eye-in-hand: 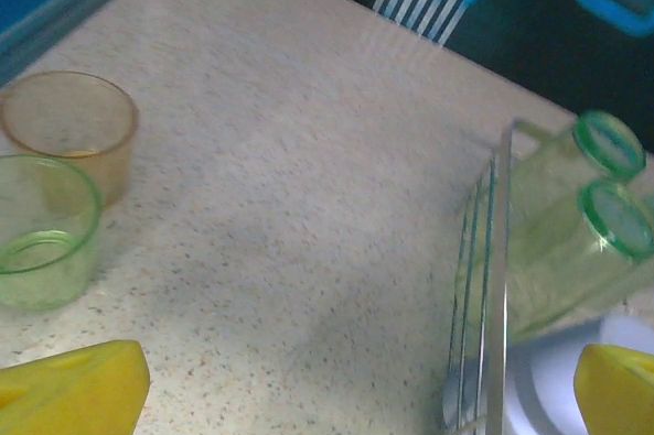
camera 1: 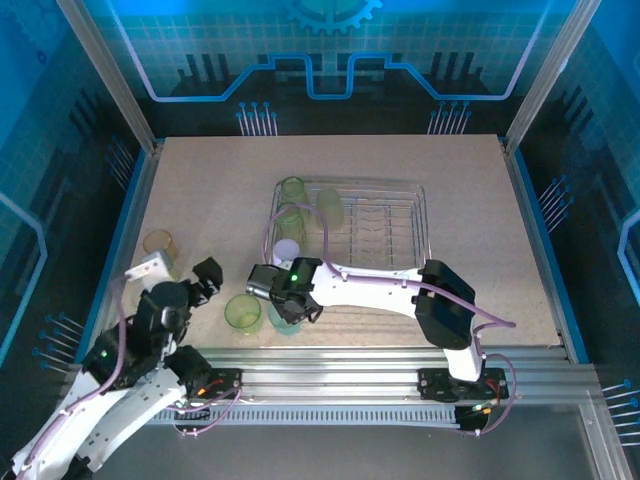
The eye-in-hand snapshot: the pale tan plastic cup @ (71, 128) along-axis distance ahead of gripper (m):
0.233
